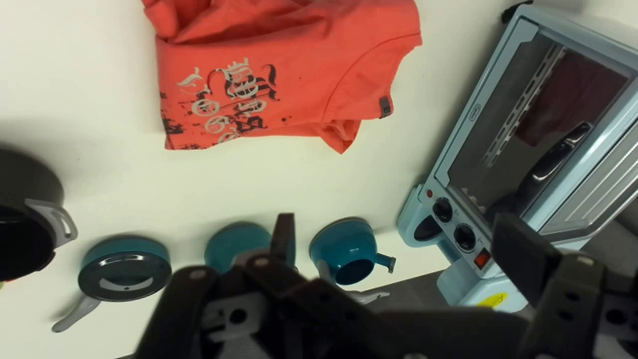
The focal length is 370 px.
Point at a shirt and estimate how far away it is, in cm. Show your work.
Location: (299, 75)
Opposite edges: (157, 76), (394, 76)
Span in pixels = 394 − 157 = 237 px
Actual span ≈ 25.4 cm
Depth = focal length × actual span ÷ span in pixels = 370 × 25.4 ÷ 237 = 39.7 cm
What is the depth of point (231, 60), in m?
0.32
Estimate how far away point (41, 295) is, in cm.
50.0
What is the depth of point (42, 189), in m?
0.35
